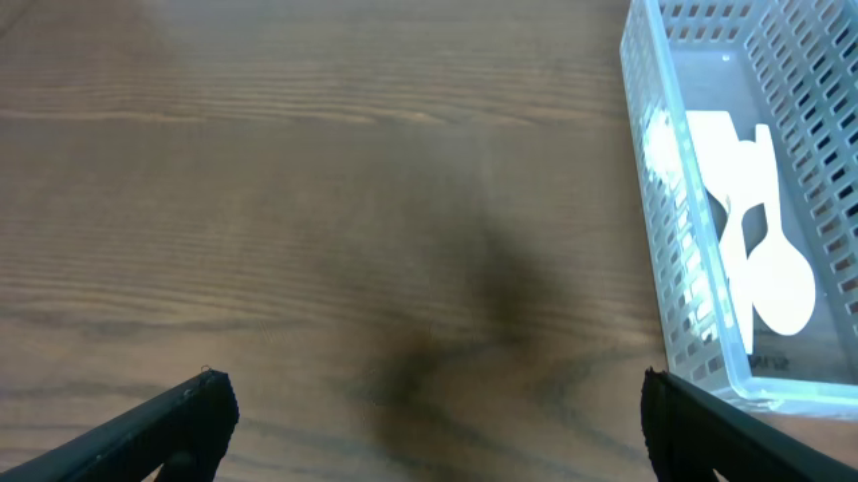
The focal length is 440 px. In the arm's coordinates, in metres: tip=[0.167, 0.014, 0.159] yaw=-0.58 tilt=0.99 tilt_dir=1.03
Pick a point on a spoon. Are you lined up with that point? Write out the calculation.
Spoon: pixel (782, 287)
Going straight down, the gripper lands at: (449, 457)
Error right in the image ≈ 0.211 m
Error up in the image ≈ 0.095 m
Image right, in the arm's axes = (cos(yaw), sin(yaw)) = (cos(-0.58), sin(-0.58)) = (0.836, -0.548)
Image up, in the arm's axes = (-sin(yaw), cos(yaw)) = (0.548, 0.836)
Move = error right × image right + error up × image up = 0.211 × (0.836, -0.548) + 0.095 × (0.548, 0.836) = (0.228, -0.036) m
New position = tip + move = (0.167, 0.014) + (0.228, -0.036) = (0.395, -0.022) m
Length of the move = √(0.228² + (-0.036)²) = 0.231 m
Lined up (within 0.02 m)? 0.231 ≥ 0.02, so no
